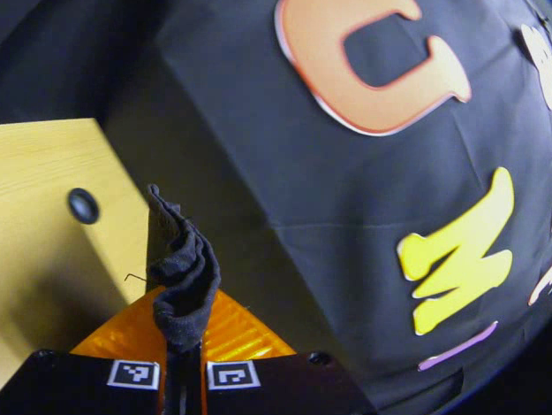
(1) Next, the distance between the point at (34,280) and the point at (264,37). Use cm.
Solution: 43.2 centimetres
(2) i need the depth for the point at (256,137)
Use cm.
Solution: 36.5 centimetres
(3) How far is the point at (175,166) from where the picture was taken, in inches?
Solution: 15.2 inches
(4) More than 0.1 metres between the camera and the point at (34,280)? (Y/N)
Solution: Y
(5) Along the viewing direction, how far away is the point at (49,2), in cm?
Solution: 20.9 centimetres
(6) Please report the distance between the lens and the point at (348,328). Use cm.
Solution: 49.7 centimetres
